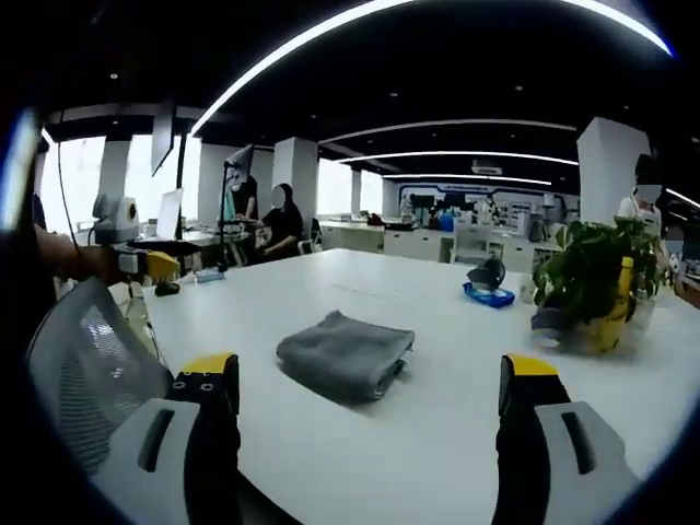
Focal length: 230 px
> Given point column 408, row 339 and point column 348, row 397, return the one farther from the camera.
point column 408, row 339
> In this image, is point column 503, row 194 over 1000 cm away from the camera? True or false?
false
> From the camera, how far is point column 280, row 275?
85.2 cm or so.
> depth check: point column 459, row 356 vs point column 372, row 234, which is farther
Point column 372, row 234 is farther.
